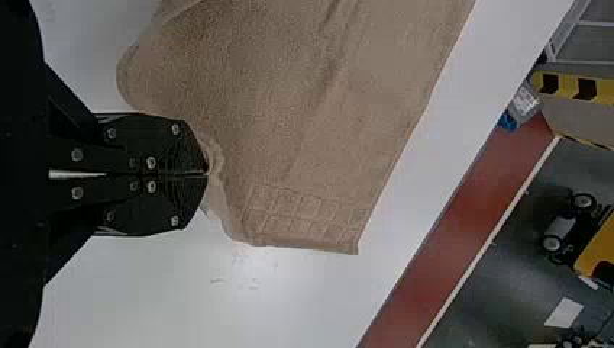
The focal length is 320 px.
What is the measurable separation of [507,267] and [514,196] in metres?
1.006

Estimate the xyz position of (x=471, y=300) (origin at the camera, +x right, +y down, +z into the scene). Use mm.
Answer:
(1537, 1234, 3004)

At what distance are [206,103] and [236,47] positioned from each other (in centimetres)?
5.5

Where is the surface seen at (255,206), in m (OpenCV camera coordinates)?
(-0.059, 0.036, 0.330)

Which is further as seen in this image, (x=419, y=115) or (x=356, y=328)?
(x=356, y=328)

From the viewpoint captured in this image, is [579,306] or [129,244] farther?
[579,306]

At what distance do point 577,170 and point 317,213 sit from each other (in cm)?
379.3

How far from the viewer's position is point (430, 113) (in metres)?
0.424

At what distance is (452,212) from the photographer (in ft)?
7.062

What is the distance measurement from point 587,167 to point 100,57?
167.26 inches

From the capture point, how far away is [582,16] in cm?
189.1

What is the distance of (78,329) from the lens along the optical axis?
0.287 meters

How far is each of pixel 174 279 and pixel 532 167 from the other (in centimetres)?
296.0

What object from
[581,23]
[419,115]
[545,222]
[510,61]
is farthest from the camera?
[545,222]

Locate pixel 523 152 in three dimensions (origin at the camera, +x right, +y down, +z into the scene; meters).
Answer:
(1.606, -0.149, 2.365)

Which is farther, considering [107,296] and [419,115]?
[419,115]

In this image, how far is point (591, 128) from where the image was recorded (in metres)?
2.050

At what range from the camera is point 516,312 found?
4000 millimetres

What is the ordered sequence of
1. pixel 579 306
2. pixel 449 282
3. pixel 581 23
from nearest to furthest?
pixel 581 23 → pixel 449 282 → pixel 579 306

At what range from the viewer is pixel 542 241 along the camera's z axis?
329.4cm

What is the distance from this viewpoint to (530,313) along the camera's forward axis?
14.436ft

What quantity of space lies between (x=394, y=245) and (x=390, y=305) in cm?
195.8

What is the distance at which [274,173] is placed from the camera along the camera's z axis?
1.066ft
